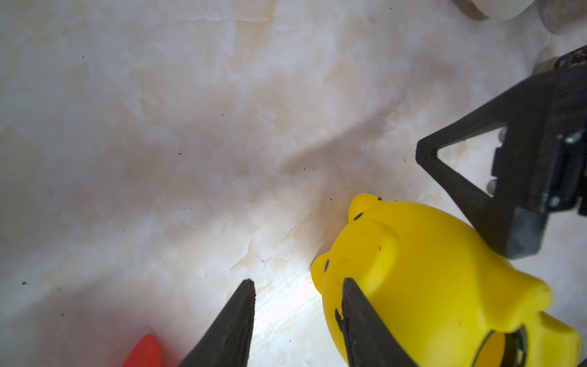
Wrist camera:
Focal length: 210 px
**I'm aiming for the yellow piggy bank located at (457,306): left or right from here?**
right

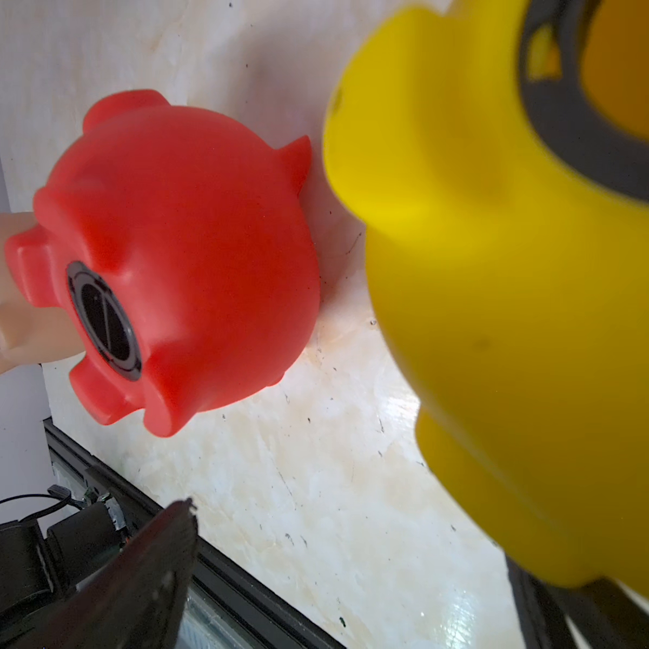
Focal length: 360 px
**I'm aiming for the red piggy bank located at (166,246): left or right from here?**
left

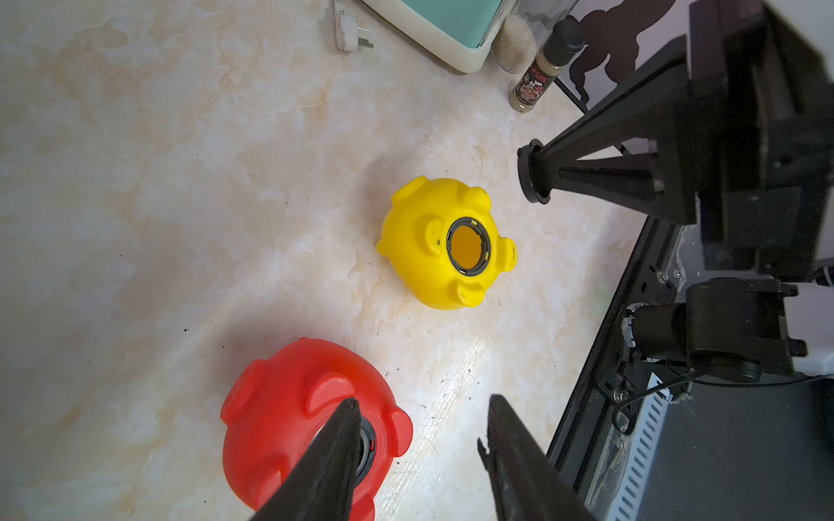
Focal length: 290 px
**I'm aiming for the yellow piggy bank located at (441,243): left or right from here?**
right

